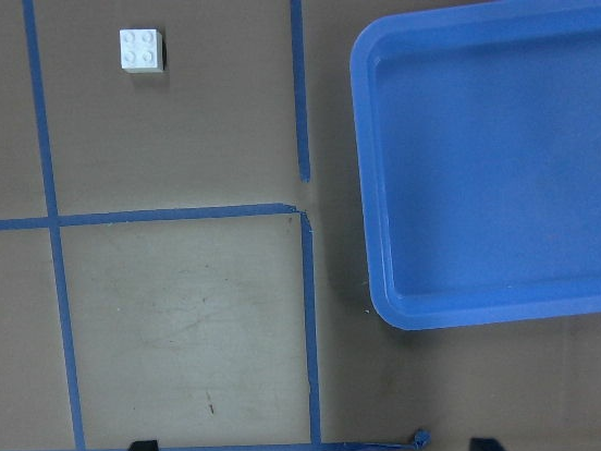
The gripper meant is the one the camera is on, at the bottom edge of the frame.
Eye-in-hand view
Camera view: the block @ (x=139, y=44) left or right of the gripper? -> left
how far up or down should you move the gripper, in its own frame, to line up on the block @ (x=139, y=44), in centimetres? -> up: 22.0
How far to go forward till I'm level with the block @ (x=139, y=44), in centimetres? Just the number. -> 30.8
